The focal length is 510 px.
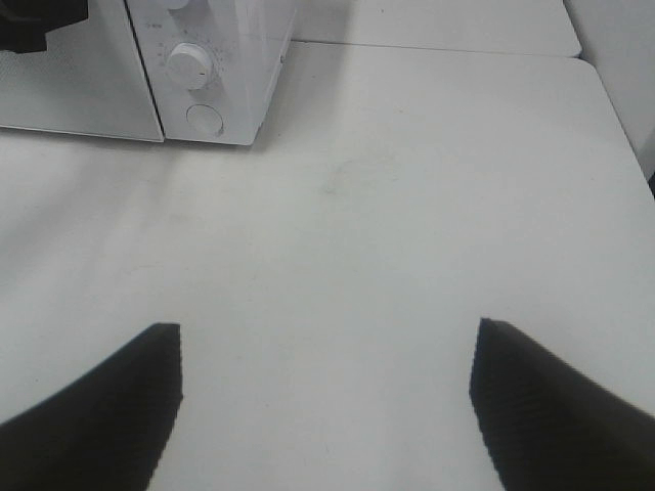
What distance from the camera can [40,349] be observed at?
15.39 inches

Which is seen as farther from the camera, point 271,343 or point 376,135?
point 376,135

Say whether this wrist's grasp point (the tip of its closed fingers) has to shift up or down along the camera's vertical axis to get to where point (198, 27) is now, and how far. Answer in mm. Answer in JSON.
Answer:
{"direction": "up", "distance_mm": 200}

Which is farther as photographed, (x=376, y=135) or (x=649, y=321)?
(x=376, y=135)

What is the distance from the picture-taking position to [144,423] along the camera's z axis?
9.7 centimetres

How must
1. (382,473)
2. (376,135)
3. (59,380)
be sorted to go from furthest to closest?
(376,135)
(59,380)
(382,473)

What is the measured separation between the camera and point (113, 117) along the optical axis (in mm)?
525

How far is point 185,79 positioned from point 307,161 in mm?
147

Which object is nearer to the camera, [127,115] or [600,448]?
[600,448]

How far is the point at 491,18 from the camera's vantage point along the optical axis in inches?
29.50

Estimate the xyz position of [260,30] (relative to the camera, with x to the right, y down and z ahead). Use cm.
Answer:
(-6.6, -19.3, 50.5)

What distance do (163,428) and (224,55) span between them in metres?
0.402

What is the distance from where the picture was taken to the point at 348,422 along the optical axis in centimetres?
35.4

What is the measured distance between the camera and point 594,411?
3.11 inches

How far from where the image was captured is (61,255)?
1.484 feet

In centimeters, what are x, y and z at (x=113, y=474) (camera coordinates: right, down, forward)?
(-3.5, 4.0, 8.4)

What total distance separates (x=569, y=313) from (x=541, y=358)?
35.6 cm

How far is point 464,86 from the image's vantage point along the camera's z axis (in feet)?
2.088

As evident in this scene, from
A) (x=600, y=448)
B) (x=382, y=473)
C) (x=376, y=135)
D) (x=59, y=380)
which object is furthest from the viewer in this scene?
(x=376, y=135)

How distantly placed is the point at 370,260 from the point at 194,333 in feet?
0.525

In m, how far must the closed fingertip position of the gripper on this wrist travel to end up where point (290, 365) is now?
0.273

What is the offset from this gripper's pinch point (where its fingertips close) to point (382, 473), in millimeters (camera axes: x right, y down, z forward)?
(35, 128, 212)

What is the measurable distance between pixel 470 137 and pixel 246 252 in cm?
28.5

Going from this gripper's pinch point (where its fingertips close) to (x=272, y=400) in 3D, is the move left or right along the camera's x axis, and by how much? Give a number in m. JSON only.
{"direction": "left", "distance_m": 0.039}

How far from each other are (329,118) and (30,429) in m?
0.541

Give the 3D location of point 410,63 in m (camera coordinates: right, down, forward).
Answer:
(0.109, -0.212, 0.671)

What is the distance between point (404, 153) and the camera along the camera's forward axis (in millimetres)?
549
